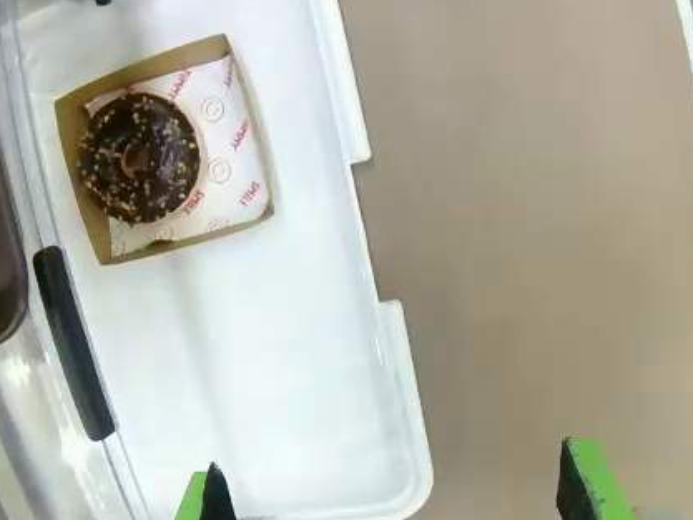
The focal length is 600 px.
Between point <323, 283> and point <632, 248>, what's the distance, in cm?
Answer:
about 23.0 cm
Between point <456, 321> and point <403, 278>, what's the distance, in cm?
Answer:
about 5.1 cm
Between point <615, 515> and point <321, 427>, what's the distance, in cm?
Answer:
about 37.0 cm
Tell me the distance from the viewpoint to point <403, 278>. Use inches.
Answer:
about 17.1 in
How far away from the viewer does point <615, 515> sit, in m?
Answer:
about 0.103 m
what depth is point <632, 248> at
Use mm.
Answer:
about 412 mm
